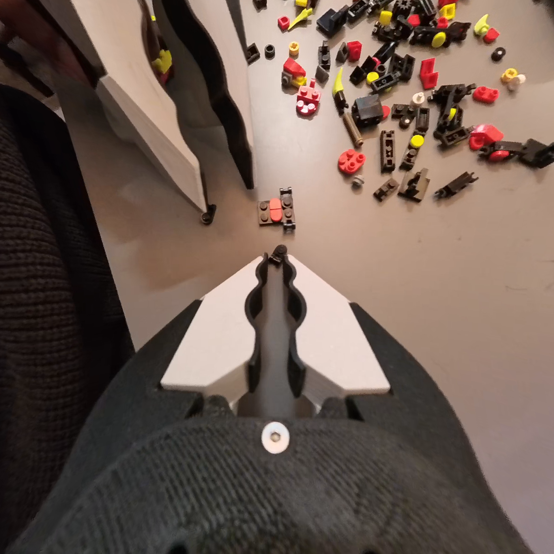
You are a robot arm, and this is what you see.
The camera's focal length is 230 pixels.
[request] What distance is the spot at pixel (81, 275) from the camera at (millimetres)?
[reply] I'd estimate 153 millimetres.
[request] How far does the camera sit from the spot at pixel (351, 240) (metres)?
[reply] Roughly 0.157 metres.
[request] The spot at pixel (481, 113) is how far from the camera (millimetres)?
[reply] The camera is 165 millimetres from the spot at pixel (481, 113).
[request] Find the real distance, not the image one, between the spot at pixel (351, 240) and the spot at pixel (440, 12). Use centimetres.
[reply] Around 18.8 centimetres, point to point.
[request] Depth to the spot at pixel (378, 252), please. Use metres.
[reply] Maybe 0.156 metres.
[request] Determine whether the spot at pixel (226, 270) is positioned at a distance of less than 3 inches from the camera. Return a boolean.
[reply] False
